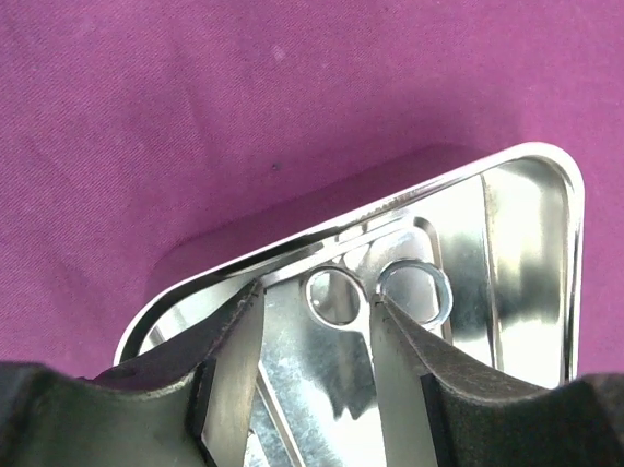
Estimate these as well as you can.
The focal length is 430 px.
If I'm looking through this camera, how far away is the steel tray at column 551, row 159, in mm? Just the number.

133

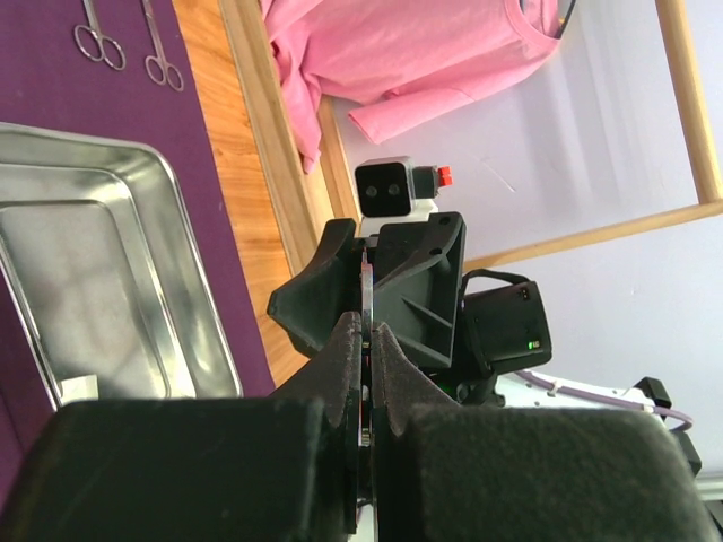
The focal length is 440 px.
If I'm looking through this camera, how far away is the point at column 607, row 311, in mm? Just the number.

751

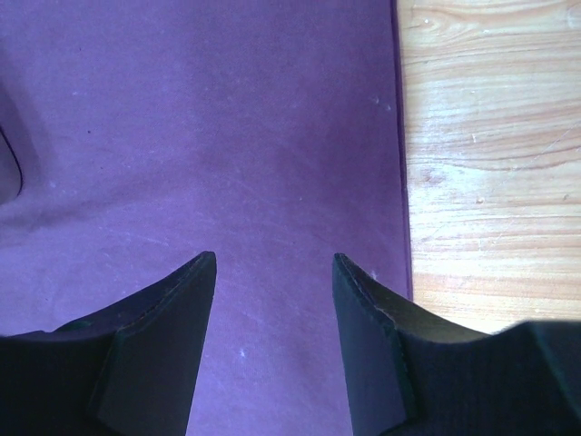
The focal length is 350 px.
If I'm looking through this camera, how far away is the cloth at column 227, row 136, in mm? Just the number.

189

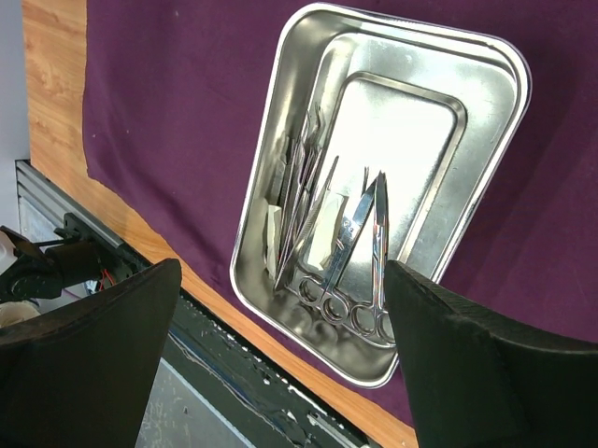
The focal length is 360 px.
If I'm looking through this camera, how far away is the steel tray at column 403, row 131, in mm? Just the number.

254

